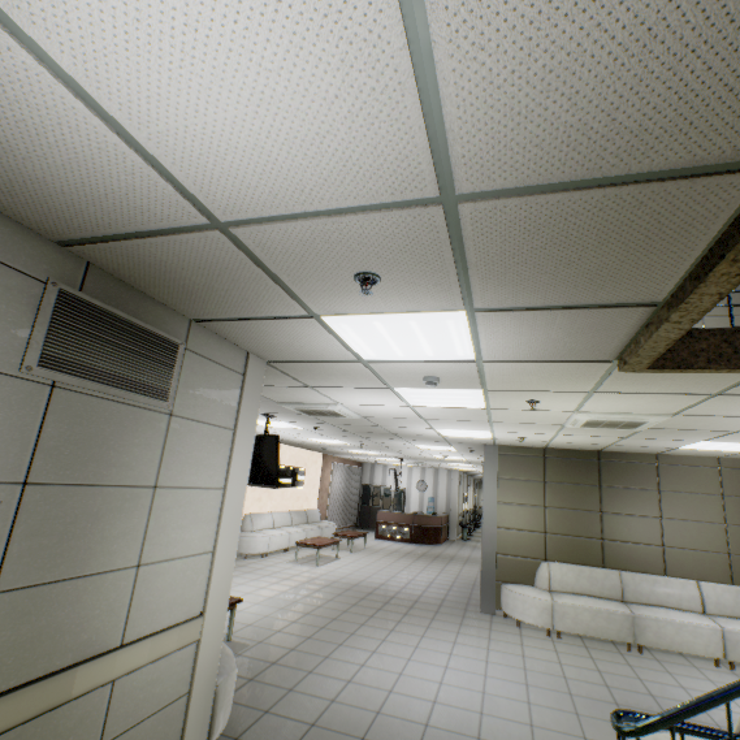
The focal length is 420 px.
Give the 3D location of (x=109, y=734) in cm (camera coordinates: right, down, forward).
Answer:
(-154, 216, 245)

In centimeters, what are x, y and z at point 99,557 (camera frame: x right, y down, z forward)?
(-155, 108, 239)

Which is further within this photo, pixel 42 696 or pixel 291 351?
pixel 291 351

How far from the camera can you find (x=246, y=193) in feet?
5.33

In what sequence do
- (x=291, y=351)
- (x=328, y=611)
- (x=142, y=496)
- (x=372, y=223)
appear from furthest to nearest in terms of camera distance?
1. (x=328, y=611)
2. (x=291, y=351)
3. (x=142, y=496)
4. (x=372, y=223)

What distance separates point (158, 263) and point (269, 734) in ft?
13.5

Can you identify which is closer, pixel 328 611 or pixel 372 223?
pixel 372 223

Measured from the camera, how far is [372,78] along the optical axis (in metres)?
1.12

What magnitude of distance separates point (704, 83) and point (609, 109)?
0.21 m

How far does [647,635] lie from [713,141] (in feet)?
26.3

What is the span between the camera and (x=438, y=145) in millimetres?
1325

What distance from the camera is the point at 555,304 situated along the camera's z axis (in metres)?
2.28

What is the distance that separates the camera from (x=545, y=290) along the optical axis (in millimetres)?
2136

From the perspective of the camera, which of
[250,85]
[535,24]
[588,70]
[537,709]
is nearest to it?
[535,24]

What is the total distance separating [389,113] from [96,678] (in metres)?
3.13

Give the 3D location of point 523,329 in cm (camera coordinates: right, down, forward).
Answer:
(98, -26, 265)

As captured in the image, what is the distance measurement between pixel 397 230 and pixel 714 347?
2.51 meters

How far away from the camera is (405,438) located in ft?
30.5

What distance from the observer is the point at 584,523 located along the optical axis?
313 inches

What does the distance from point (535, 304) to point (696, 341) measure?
1.47m

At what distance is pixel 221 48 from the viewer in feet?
3.56

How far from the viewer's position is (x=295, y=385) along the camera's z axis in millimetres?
4912

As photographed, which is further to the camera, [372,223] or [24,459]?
[24,459]
